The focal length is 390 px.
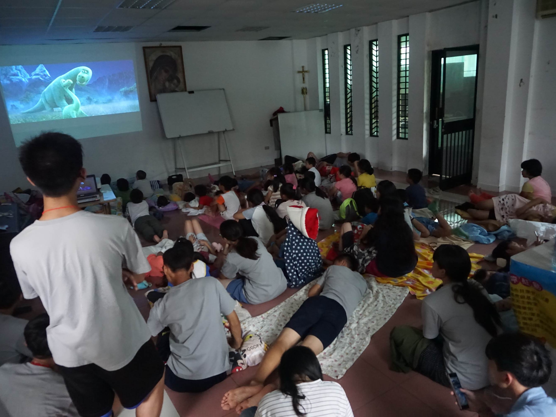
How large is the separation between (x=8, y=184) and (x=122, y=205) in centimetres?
235

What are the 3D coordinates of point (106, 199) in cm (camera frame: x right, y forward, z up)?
(-204, 453, 11)

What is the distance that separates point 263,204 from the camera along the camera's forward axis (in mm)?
4255

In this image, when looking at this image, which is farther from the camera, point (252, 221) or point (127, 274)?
point (252, 221)

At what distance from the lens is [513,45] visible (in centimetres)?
488

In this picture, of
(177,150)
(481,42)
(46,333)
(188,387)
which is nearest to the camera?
(46,333)

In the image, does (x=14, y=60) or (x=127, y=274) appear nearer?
(x=127, y=274)

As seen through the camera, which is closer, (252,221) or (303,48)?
(252,221)

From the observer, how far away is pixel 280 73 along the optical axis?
837 centimetres

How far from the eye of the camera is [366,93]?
726 cm

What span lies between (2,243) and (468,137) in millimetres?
6028

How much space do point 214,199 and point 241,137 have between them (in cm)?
316

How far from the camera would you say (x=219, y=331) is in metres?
2.10

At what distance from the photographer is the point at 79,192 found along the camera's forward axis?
4.51 meters

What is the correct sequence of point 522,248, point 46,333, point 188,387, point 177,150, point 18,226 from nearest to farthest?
point 46,333
point 188,387
point 522,248
point 18,226
point 177,150

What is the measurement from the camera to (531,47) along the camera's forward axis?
4782 millimetres

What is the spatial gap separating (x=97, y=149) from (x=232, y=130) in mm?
2635

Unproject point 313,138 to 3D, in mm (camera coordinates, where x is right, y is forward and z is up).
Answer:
(766, 8383, 1510)

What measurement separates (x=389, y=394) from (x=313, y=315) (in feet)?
1.87

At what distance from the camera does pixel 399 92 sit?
266 inches

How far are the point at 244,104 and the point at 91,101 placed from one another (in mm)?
2951

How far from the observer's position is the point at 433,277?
3131mm

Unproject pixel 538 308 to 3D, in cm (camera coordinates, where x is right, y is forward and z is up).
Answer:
(128, 194, -49)
